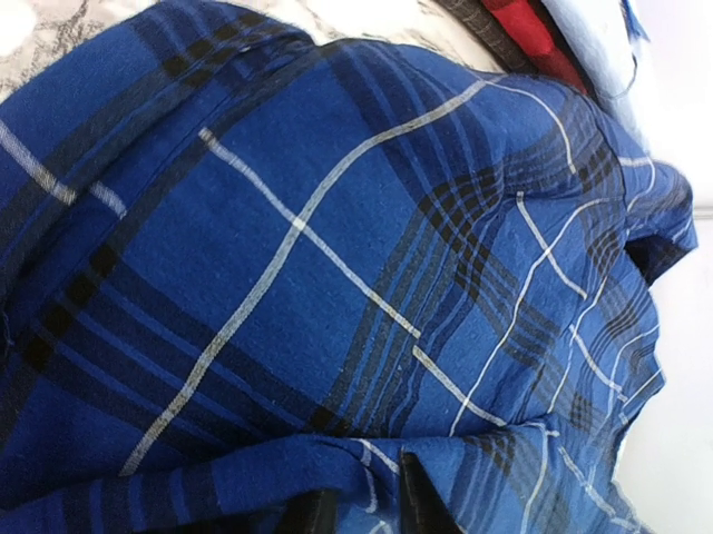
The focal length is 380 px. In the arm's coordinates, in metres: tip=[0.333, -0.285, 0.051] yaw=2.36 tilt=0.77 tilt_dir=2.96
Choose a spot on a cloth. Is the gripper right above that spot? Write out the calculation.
Cloth: pixel (298, 264)
Spot straight below the gripper: (366, 469)
Gap right in the image ≈ -0.001 m
Gap up in the image ≈ 0.057 m
Image right, in the arm's axes = (cos(yaw), sin(yaw)) = (cos(2.36), sin(2.36)) = (-0.710, 0.704)
Image up, in the arm's axes = (-sin(yaw), cos(yaw)) = (-0.704, -0.710)
Move = gap right × image right + gap up × image up = -0.001 × (-0.710, 0.704) + 0.057 × (-0.704, -0.710) = (-0.039, -0.041) m
New position = tip + move = (0.333, -0.285) + (-0.039, -0.041) = (0.294, -0.326) m
Distance to move = √((-0.039)² + (-0.041)²) = 0.057 m
Lined up (within 0.02 m)? 0.057 ≥ 0.02, so no
